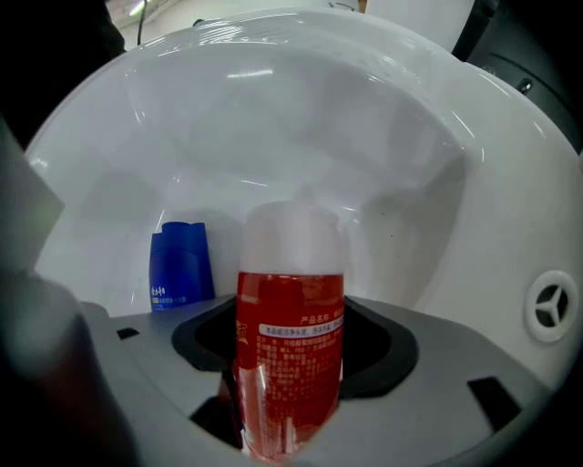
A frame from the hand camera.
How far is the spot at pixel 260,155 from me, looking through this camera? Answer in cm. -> 10.2 cm, roughly.
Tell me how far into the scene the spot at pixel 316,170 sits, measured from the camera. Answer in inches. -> Roughly 4.0 in from the viewpoint.
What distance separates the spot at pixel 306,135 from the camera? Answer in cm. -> I'd say 8.5 cm.
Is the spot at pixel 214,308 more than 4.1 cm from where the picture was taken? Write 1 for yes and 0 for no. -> 1
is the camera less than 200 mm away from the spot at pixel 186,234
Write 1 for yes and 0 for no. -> 1
